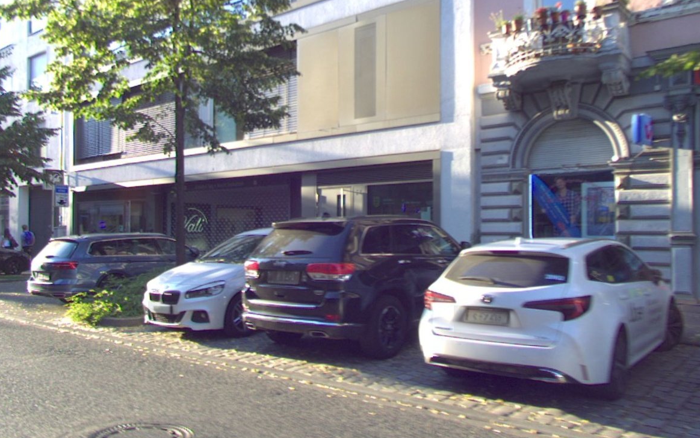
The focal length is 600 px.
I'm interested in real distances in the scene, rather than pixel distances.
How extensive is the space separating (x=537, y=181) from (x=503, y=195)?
76 cm

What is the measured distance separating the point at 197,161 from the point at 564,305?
15.6 m

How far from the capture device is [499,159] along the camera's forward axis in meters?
12.8

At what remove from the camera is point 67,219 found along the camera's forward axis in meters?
24.2

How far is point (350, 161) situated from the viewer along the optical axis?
15076mm

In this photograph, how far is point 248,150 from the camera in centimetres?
1744

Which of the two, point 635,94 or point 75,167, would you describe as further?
point 75,167

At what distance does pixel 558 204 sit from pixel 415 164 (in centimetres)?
328

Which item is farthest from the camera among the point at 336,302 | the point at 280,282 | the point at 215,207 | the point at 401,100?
the point at 215,207

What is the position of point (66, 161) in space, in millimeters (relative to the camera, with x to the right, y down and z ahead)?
(-11691, -2311, 24277)

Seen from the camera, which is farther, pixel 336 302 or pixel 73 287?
pixel 73 287

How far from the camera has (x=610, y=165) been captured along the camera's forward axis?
38.6ft

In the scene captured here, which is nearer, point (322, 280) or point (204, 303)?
point (322, 280)

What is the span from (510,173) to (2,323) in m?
10.1

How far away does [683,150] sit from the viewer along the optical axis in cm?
1072

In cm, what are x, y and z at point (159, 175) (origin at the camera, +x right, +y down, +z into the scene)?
(-649, -146, 2021)

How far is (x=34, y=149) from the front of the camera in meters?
17.4

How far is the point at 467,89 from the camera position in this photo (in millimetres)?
13143

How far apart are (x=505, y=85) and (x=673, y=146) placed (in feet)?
10.4

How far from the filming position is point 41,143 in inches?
696

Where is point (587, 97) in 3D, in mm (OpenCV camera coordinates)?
(4549, -2266, 11744)

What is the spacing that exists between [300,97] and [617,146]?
8095 millimetres

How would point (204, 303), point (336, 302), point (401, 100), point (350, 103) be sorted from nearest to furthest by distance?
1. point (336, 302)
2. point (204, 303)
3. point (401, 100)
4. point (350, 103)
